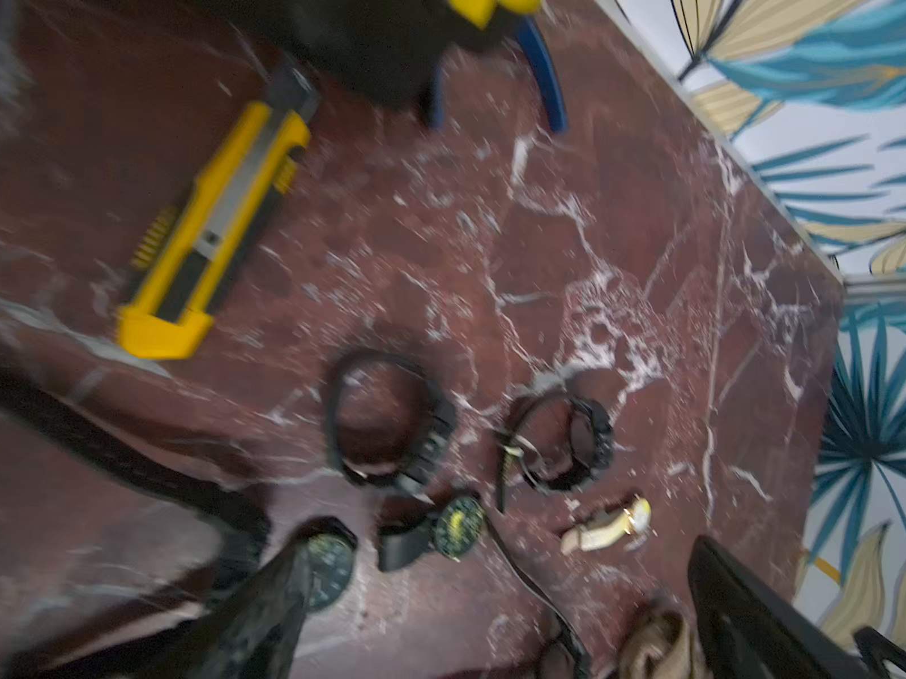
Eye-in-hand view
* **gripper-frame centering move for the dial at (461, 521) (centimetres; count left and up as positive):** +3, -14
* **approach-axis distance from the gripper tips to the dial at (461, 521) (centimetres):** 12
